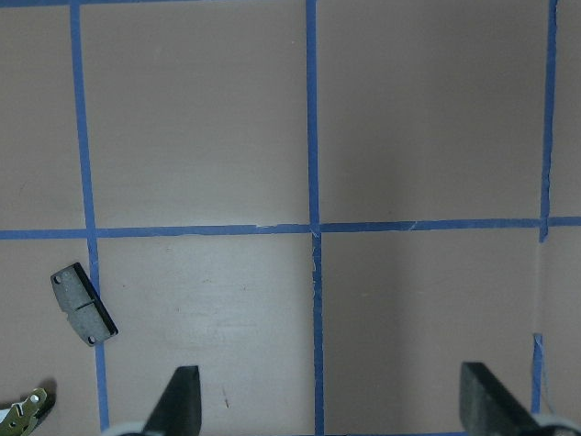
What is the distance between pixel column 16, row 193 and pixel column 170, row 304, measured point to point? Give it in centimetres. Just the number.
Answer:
20.2
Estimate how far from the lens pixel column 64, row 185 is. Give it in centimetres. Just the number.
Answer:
45.4
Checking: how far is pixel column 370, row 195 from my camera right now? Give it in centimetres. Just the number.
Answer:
45.0
